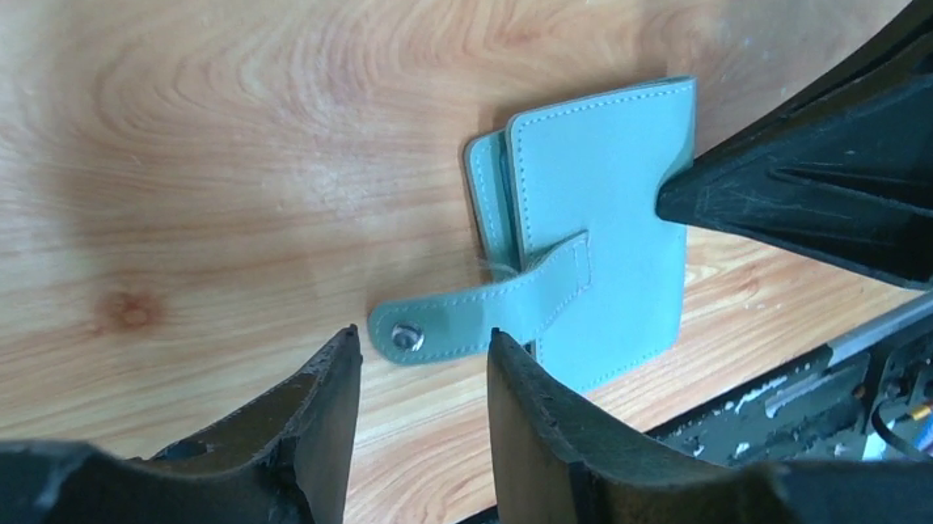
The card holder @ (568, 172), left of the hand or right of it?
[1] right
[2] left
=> [1] right
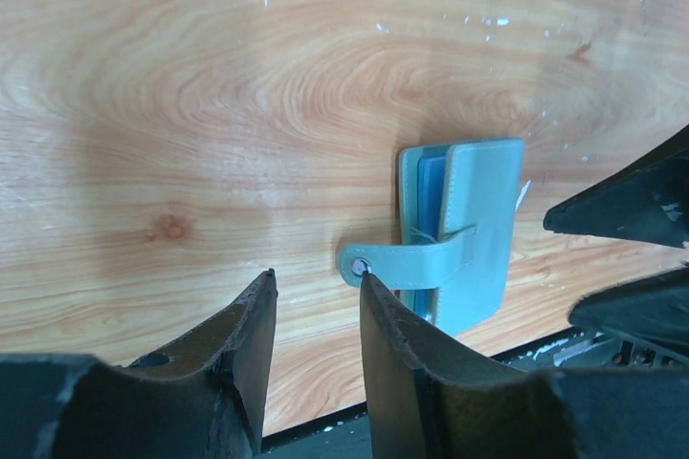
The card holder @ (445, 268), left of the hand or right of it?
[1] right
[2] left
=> [1] right
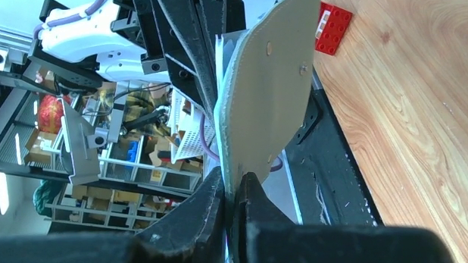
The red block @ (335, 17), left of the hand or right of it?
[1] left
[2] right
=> [2] right
